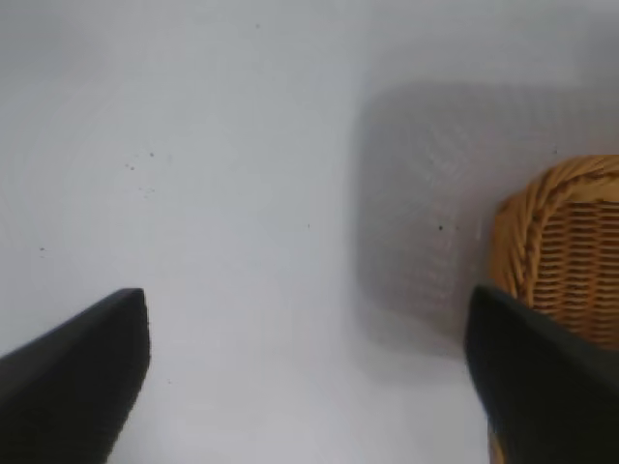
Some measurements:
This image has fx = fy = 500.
[request] So how far away from us is the surface at 551,58 in this picture? In inches, please.
[reply] 12.3
[request] Please estimate how far the surface at 356,66 lies from the surface at 110,360. In inches, please.
[reply] 9.5
[request] How distant is the surface at 538,159 from the surface at 595,439? In inches, please.
[reply] 11.0
[request] What depth does the camera see the surface at 156,380 at? In inches, please.
[reply] 12.7
